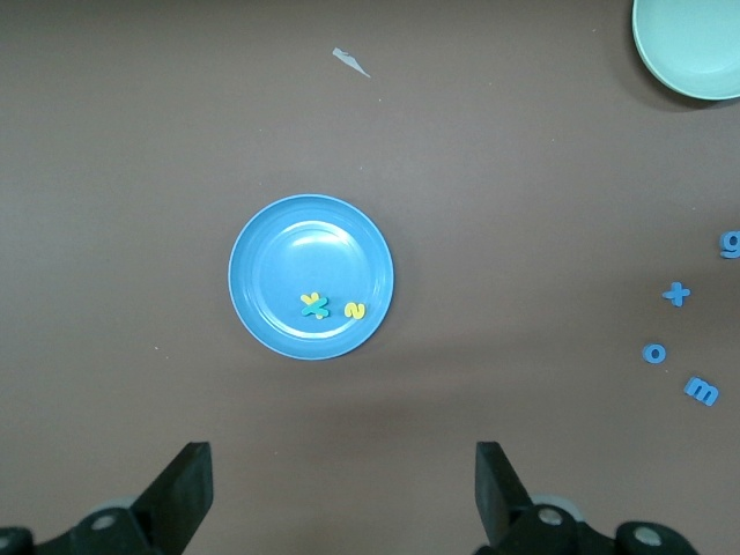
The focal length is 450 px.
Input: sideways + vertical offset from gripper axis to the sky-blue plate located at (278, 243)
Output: The in-plane displacement from the gripper axis to the sky-blue plate located at (278, 243) amounts to 10.7 cm left and 7.6 cm up.
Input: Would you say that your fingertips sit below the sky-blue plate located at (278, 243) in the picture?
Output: Yes.
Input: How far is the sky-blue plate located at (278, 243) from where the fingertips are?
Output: Around 41.2 cm to the sky-blue plate located at (278, 243).
